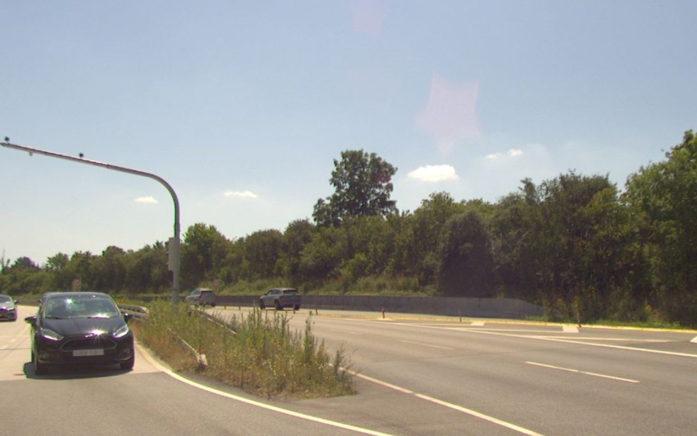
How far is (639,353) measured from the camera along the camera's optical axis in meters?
13.7

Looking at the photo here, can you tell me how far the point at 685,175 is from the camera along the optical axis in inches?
1202

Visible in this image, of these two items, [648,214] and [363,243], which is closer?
[648,214]

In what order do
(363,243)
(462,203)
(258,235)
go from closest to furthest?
(462,203) < (363,243) < (258,235)

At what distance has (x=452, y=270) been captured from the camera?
3992 cm

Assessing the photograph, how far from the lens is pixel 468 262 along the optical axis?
39.7 m

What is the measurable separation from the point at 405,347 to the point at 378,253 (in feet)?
108

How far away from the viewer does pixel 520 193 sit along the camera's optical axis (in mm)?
36757

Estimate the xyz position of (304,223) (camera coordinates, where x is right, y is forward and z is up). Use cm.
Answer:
(-403, 6245, -59)

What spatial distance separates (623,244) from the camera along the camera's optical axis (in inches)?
1368

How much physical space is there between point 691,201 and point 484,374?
24.6 metres

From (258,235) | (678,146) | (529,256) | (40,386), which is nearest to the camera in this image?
(40,386)

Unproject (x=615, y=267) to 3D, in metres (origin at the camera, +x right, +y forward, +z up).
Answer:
(14.66, 35.00, -2.66)

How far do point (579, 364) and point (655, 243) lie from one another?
25.5 m

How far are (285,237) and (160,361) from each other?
158 ft

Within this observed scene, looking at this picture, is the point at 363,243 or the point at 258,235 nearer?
the point at 363,243

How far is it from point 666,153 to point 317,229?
1364 inches

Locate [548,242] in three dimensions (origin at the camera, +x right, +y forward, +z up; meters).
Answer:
(10.69, 34.29, -1.29)

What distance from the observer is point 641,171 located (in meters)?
34.1

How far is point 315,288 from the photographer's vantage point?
54338 mm

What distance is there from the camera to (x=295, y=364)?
10.7 metres

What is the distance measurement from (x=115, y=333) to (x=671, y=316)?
1032 inches

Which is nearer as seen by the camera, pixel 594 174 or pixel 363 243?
pixel 594 174
